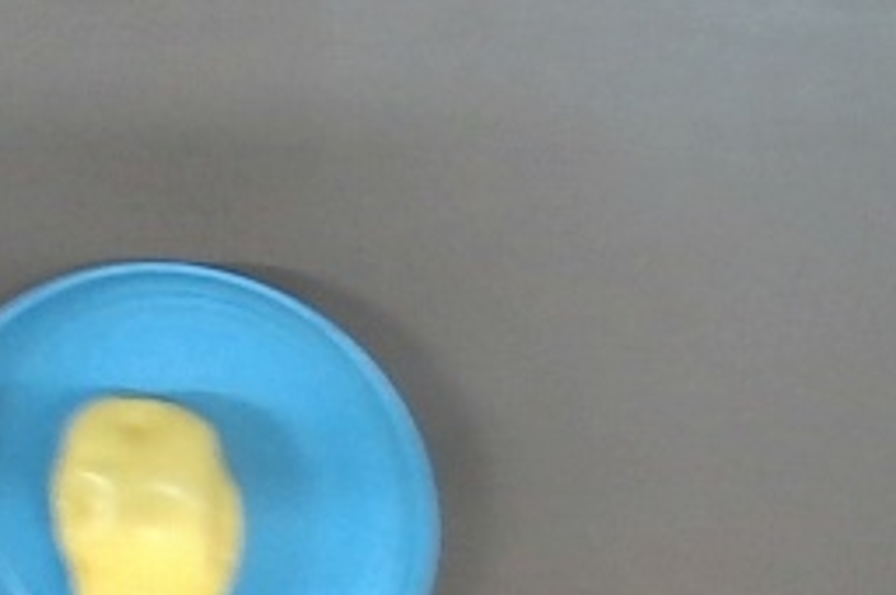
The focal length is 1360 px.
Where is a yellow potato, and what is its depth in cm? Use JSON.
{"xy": [145, 519], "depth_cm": 47.8}
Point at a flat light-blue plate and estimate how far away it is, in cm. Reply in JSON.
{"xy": [320, 579], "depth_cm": 53.4}
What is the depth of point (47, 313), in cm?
50.3
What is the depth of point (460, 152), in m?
0.486
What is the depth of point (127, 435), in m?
0.480
